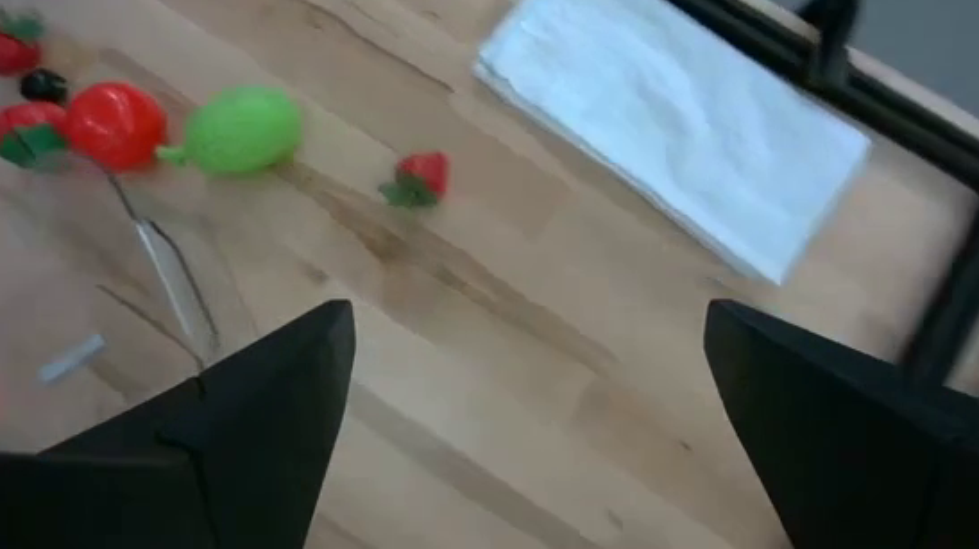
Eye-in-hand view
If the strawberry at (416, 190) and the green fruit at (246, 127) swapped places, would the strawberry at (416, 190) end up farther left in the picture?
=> Yes.
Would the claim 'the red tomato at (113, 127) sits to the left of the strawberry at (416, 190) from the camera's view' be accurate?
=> Yes.
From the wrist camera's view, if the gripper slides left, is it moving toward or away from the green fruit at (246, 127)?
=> Toward.
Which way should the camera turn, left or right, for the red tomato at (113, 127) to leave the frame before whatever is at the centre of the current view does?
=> Right.
